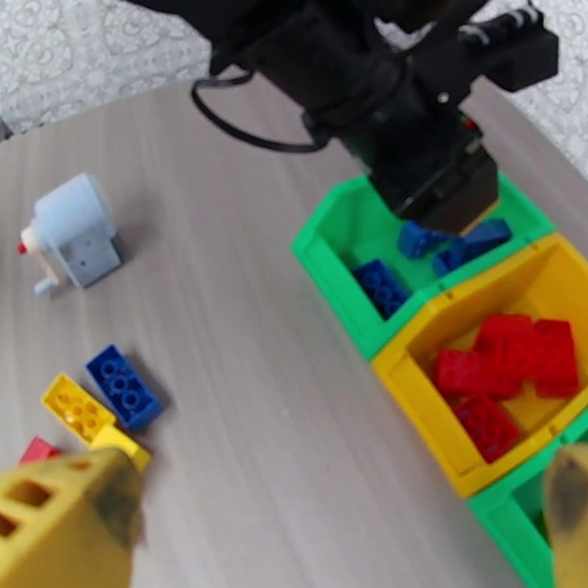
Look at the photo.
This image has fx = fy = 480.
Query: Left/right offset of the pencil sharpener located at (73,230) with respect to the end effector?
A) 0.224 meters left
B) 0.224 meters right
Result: A) 0.224 meters left
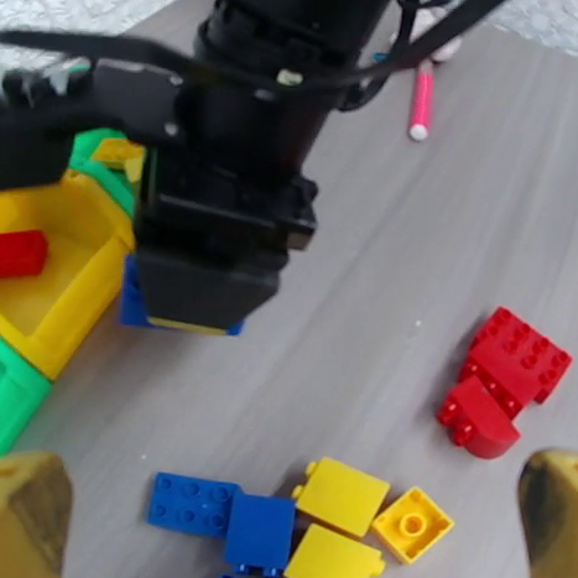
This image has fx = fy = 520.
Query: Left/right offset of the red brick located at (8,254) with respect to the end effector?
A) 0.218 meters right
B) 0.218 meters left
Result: B) 0.218 meters left
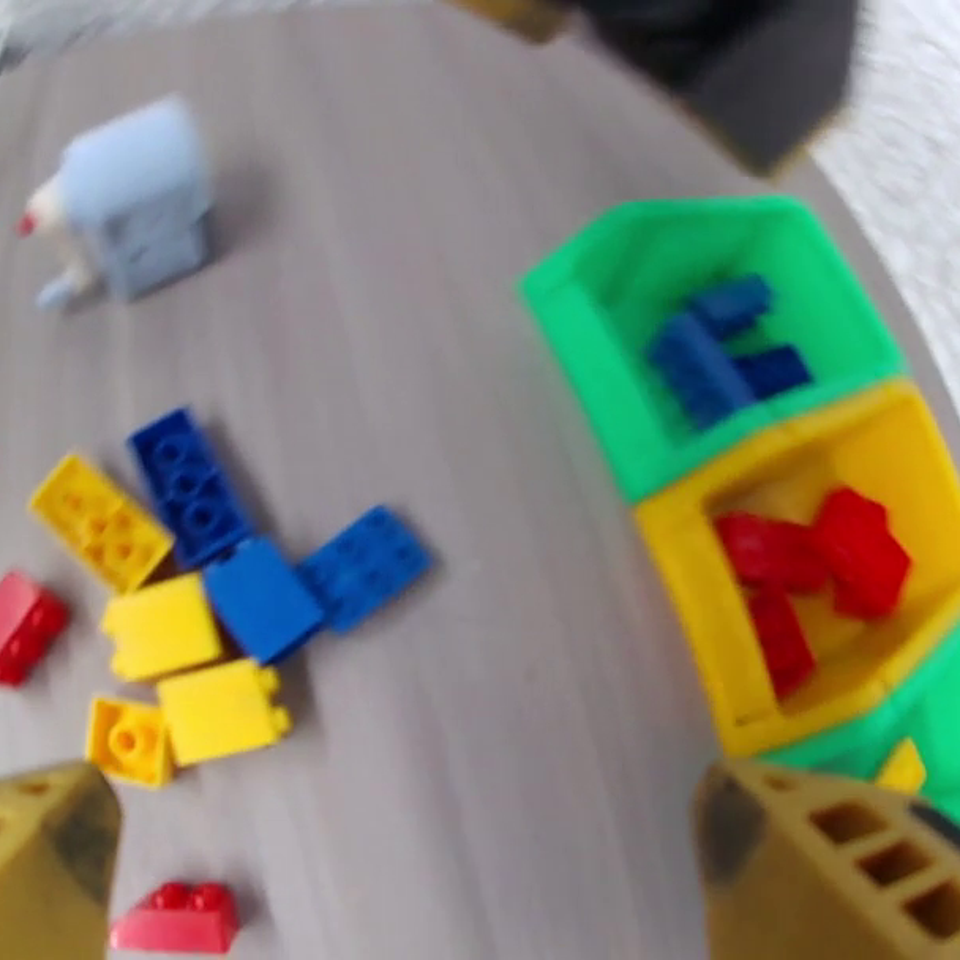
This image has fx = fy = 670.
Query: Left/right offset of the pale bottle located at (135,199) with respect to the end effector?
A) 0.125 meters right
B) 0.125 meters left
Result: B) 0.125 meters left
